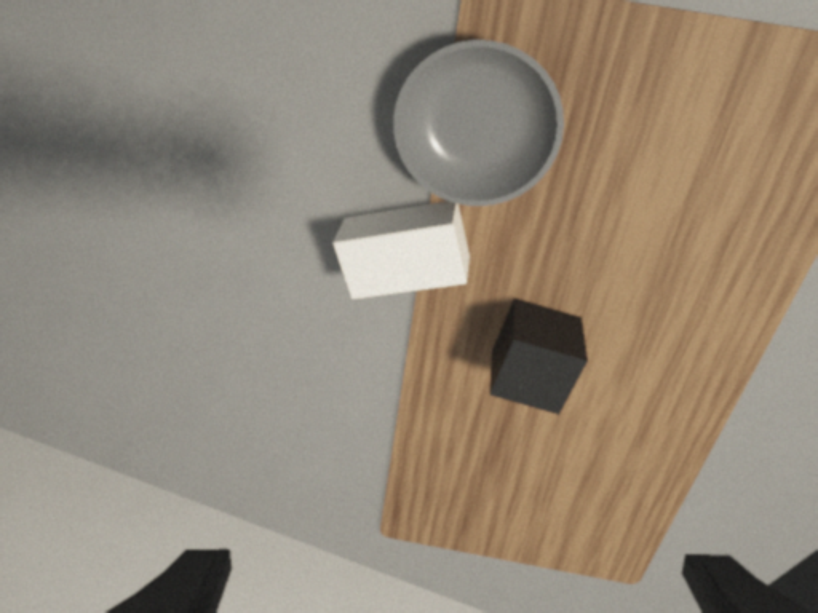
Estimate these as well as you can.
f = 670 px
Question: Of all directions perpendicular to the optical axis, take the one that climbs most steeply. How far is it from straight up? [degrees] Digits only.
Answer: 55

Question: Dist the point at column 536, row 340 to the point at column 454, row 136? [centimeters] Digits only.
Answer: 11.6

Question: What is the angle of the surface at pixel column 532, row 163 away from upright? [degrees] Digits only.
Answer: 39

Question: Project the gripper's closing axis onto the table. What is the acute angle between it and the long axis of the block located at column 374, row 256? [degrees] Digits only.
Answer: 14

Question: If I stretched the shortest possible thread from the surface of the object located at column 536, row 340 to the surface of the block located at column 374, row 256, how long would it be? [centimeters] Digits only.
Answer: 3.8

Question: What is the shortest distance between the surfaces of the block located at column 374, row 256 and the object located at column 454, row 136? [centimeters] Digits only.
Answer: 0.6

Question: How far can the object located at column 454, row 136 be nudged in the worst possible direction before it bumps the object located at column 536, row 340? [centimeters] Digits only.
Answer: 6.9

